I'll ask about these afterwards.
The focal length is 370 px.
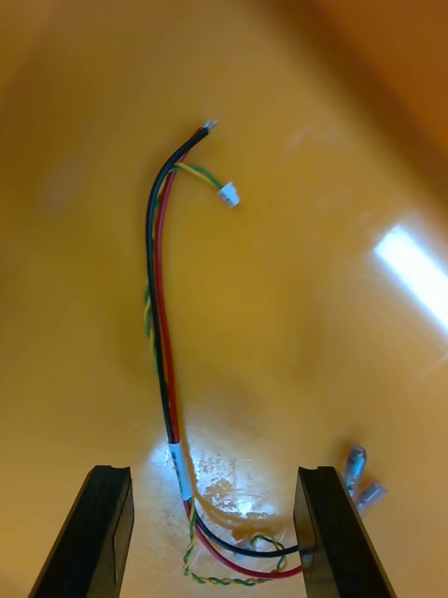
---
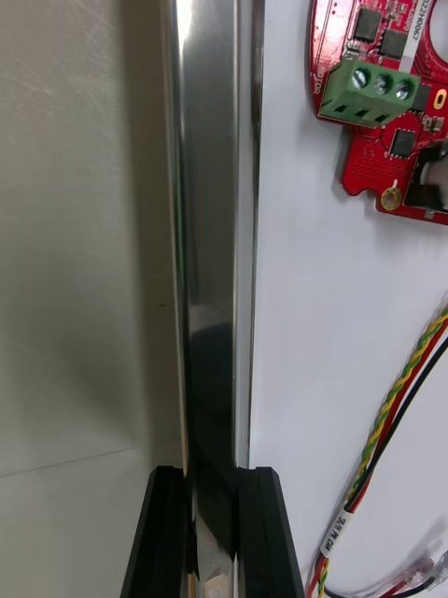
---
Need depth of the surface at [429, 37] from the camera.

9.3 cm

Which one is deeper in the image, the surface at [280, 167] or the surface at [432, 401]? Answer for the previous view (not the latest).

The surface at [432, 401]

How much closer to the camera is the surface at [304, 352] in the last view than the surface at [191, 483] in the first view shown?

2.4 cm

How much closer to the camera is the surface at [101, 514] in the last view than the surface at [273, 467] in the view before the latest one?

2.2 cm

